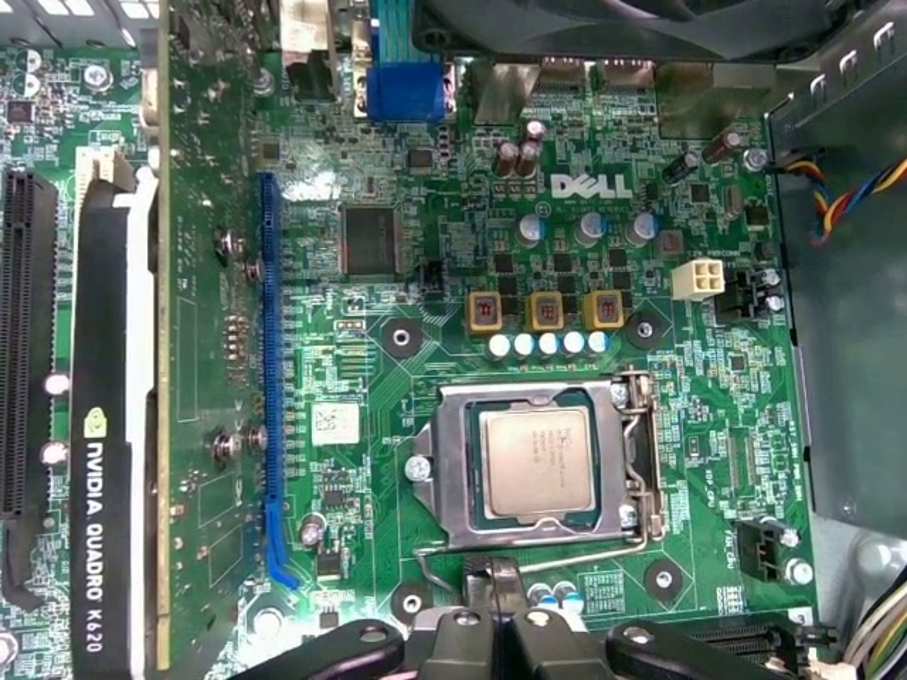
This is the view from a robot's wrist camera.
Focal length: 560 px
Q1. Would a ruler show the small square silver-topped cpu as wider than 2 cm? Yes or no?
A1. yes

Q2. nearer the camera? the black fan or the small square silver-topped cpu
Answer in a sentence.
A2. Out of the black fan and the small square silver-topped cpu, closest to the camera is the black fan.

